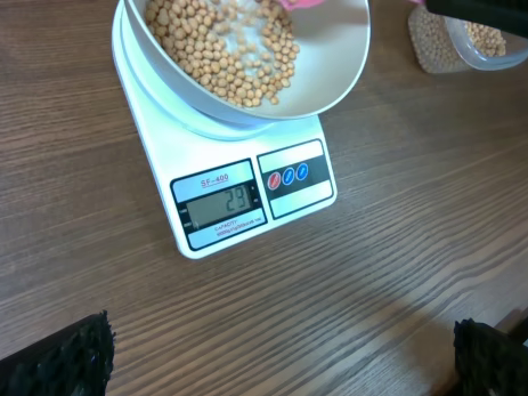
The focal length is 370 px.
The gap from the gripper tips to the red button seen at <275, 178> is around 22 cm.
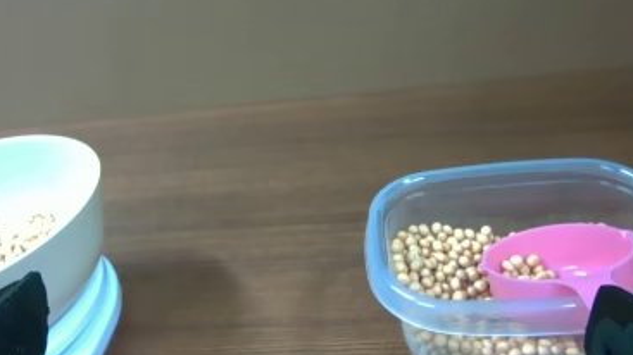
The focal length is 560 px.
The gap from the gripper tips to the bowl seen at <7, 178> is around 36 cm.
